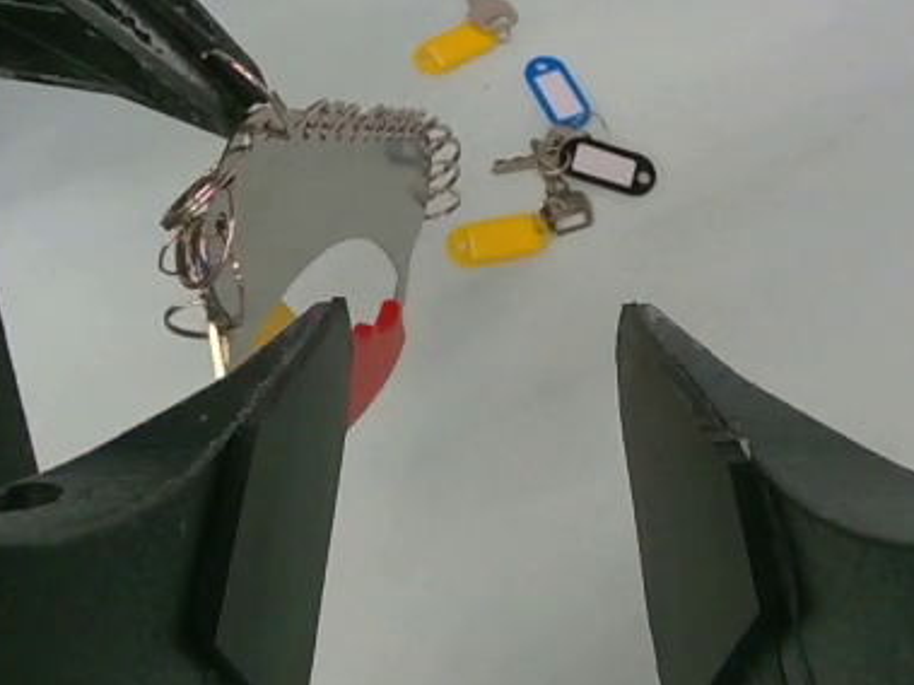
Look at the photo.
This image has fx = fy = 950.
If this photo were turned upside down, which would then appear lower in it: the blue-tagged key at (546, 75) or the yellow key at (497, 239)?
the blue-tagged key
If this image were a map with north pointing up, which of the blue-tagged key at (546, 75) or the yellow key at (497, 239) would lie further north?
the blue-tagged key
